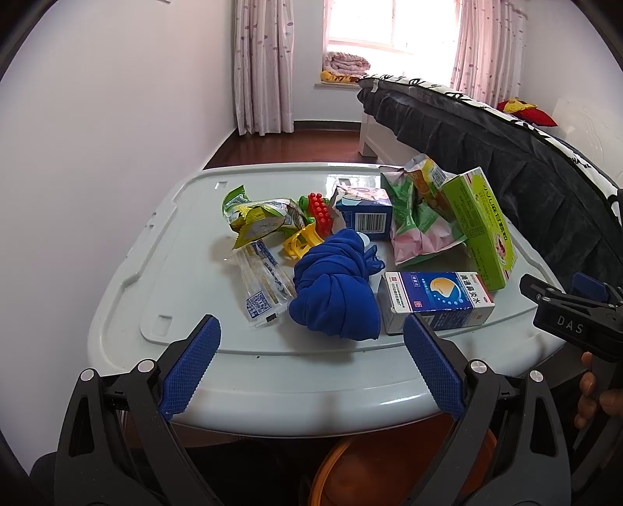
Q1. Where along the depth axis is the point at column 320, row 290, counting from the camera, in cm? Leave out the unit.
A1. 16.6

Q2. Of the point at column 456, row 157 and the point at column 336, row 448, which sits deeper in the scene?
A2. point at column 456, row 157

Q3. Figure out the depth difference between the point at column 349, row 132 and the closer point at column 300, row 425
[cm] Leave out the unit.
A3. 185.9

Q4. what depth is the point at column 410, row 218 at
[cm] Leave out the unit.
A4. 26.0

